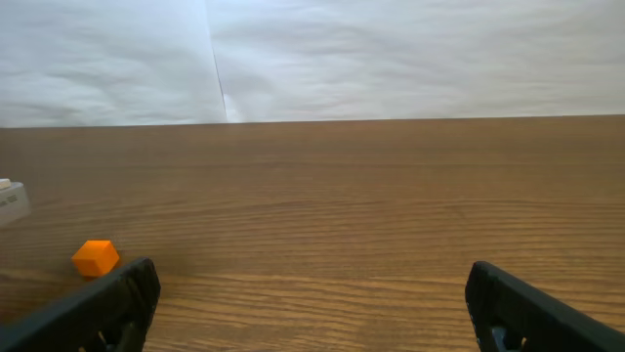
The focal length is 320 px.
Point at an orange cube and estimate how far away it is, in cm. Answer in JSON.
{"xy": [96, 257], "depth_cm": 31.8}
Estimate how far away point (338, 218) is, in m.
0.385
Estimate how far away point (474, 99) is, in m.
0.584
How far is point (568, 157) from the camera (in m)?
0.470
